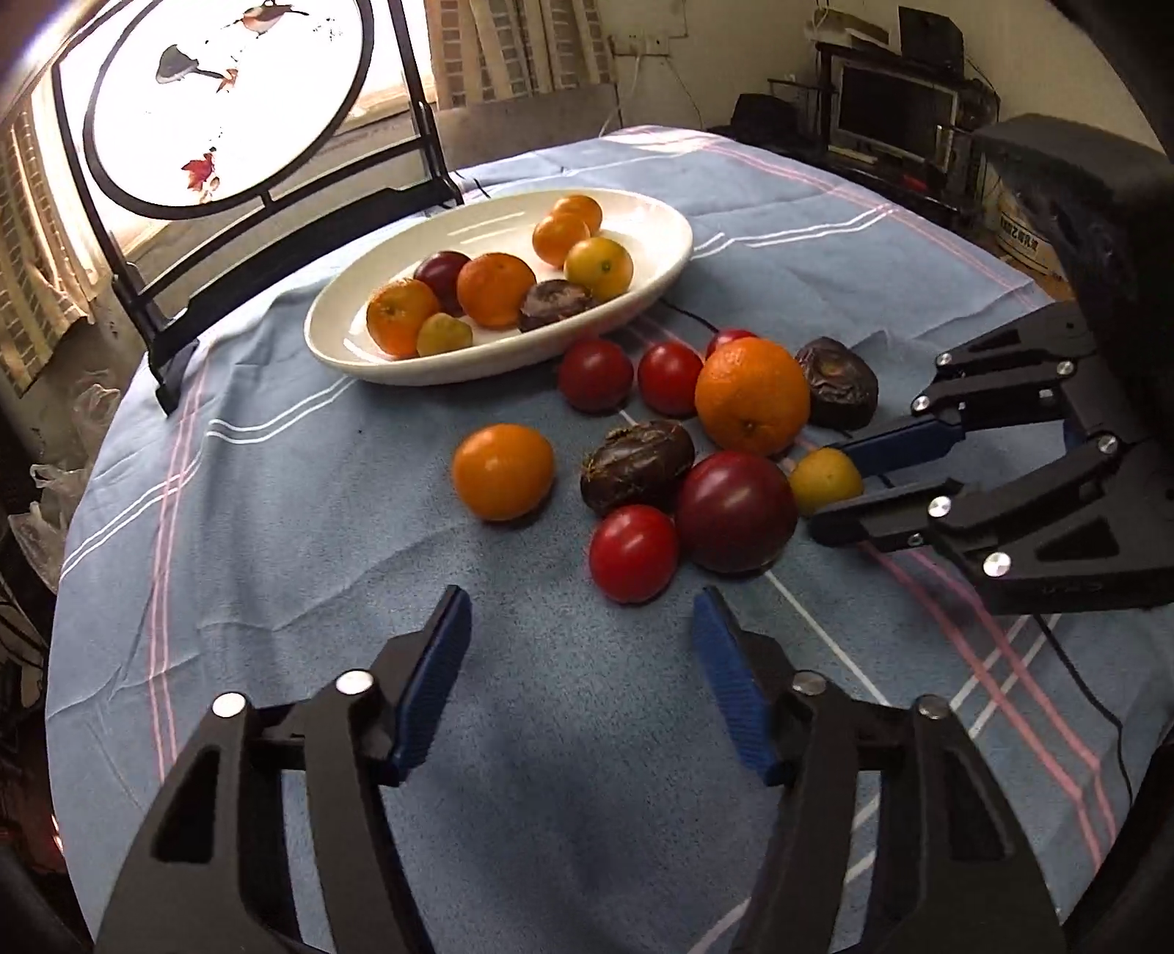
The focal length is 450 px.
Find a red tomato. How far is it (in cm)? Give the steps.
Location: (633, 551)
Opposite edges: (633, 505), (633, 603)
Size in the image = 603 - 505 = 98 px
Actual size ~ 3.0 cm
Distance = focal length * actual size / size in the image = 450 * 3.0 / 98 = 13.8 cm
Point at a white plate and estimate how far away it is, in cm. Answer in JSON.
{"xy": [654, 233], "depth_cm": 27.0}
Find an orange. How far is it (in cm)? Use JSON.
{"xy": [752, 395], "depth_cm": 14.8}
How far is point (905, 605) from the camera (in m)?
0.121
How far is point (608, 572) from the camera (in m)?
0.131
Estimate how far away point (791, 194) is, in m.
0.367
